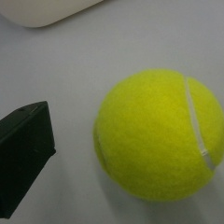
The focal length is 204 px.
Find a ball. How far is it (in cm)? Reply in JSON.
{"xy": [160, 135], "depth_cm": 7.8}
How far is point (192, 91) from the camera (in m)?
0.086
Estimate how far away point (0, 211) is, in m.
0.060
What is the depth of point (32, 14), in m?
0.160
